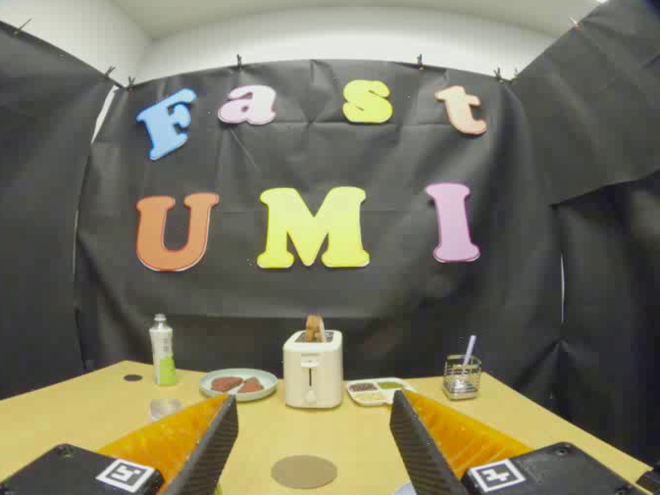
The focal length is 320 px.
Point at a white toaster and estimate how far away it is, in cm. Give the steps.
Pixel: (312, 357)
Edges: (283, 370), (341, 368)
Size in the image = √((341 − 283)² + (370 − 368)²) = 58 px
Physical size ≈ 12.2 cm
Distance from the camera = focal length × physical size ÷ size in the image = 320 × 12.2 ÷ 58 = 67.3 cm
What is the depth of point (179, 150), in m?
1.037
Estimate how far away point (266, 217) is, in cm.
98.9
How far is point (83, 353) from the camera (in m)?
0.928
